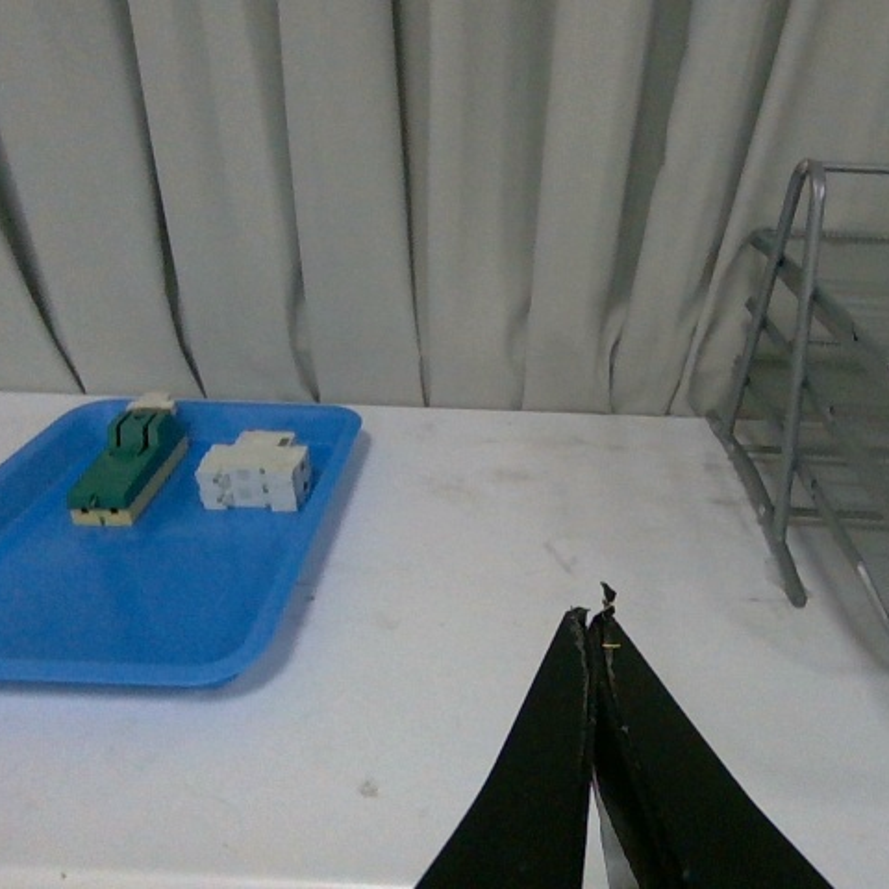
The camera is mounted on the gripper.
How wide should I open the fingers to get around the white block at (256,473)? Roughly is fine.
82 mm

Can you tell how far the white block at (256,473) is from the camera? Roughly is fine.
557 mm

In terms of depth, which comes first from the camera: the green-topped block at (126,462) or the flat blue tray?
the flat blue tray

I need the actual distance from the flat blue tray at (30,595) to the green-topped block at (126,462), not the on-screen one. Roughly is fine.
123 mm

